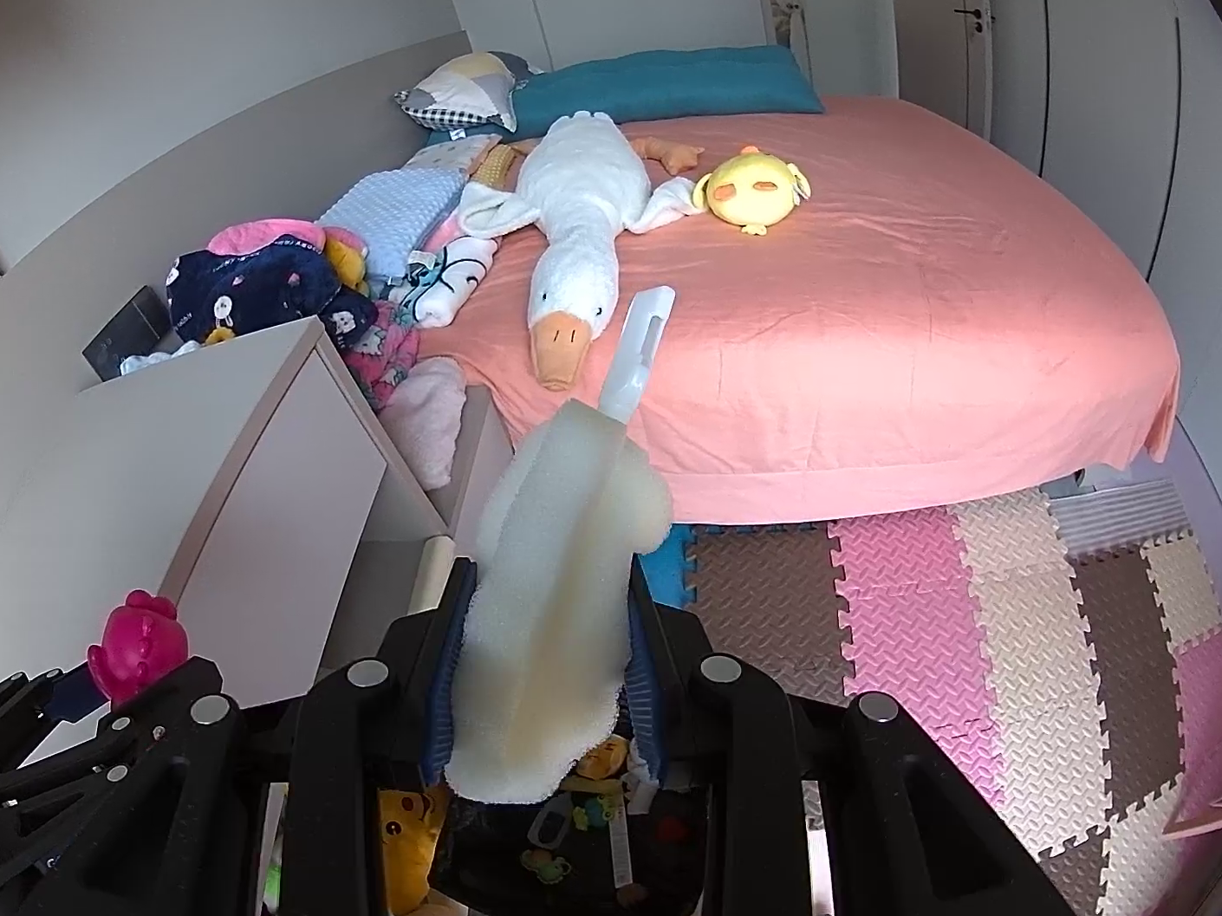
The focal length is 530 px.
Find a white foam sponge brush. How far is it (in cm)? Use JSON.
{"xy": [554, 600], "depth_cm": 10.2}
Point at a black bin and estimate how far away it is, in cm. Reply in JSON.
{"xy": [571, 860], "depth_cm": 62.4}
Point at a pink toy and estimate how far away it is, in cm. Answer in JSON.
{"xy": [138, 644], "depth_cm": 13.8}
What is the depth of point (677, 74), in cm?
144.3
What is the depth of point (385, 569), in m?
0.619
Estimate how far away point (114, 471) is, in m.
0.350
